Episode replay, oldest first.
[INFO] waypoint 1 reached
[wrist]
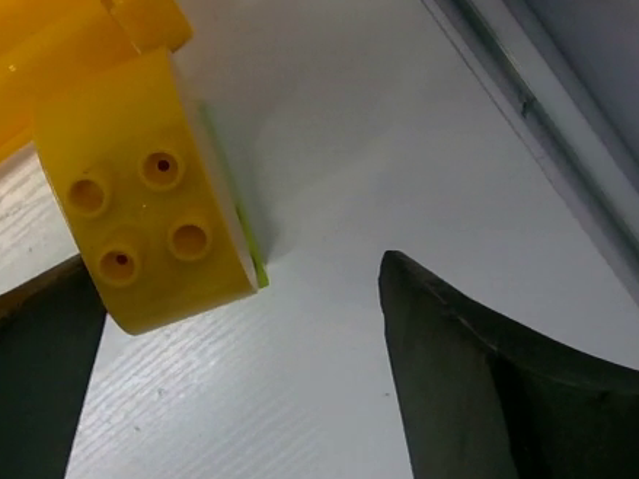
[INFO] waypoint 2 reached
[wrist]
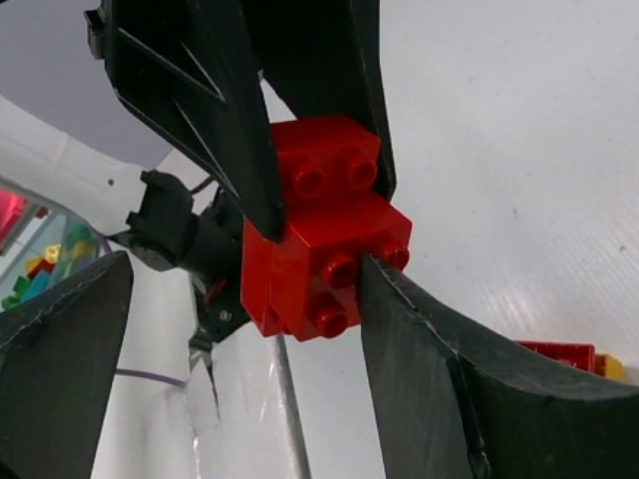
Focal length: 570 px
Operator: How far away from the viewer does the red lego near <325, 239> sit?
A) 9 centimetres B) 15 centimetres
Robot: B)
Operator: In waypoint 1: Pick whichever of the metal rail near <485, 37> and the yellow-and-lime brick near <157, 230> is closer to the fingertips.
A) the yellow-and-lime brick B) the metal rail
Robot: A)
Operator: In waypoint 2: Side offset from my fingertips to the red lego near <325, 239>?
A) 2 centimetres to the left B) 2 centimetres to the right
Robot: B)
